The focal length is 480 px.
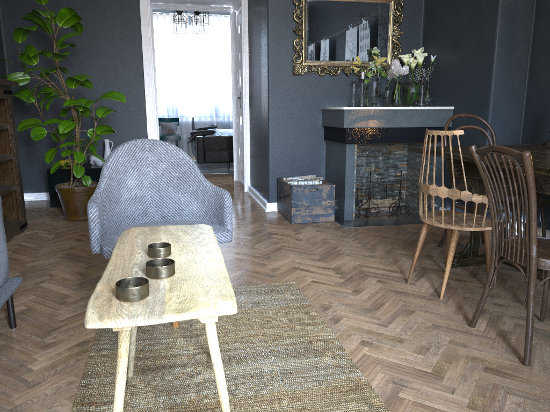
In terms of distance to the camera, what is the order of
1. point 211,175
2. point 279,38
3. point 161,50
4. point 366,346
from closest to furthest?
point 366,346 → point 279,38 → point 211,175 → point 161,50

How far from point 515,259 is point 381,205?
8.46 ft

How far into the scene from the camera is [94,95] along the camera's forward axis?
5079 millimetres

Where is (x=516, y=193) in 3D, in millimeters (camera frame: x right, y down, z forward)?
(893, -75, 1761)

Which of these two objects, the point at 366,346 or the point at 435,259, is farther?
the point at 435,259

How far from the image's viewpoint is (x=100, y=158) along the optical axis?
13.8ft

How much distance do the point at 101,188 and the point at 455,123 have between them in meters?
3.10

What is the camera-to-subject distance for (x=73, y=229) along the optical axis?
3885 mm

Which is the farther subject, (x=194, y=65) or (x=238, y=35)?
(x=194, y=65)

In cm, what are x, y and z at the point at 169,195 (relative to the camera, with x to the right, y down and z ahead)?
(-53, -9, 239)

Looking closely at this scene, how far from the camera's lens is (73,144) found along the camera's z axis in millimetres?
3907

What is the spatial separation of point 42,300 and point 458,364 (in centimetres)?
200

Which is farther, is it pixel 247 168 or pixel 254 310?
pixel 247 168

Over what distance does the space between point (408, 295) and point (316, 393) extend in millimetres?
1043

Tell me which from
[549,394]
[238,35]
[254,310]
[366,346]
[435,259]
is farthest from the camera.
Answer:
[238,35]

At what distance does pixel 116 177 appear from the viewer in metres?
2.22

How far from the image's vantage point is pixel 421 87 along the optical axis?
13.8 feet

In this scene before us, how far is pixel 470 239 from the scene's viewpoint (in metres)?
2.94

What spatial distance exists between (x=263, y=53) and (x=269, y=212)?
1.49m

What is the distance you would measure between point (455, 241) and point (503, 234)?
504 mm

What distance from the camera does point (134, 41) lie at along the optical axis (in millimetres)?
5055

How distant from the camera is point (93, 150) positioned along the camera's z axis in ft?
14.2

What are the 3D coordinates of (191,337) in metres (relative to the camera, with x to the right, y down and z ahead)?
(-0.35, 0.53, 2.02)
